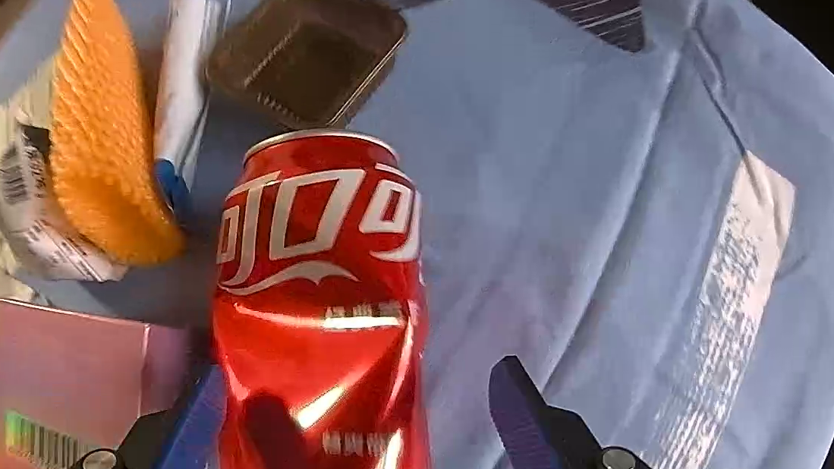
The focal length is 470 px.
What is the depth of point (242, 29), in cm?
18.5
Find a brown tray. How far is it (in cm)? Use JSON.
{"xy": [307, 53], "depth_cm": 17.7}
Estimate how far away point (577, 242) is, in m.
0.17
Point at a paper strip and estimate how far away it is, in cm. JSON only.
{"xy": [721, 300], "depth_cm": 15.2}
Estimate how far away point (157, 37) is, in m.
0.22
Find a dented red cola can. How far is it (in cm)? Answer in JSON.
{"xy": [322, 319], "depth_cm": 11.6}
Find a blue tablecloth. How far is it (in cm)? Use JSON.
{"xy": [569, 224], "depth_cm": 17.0}
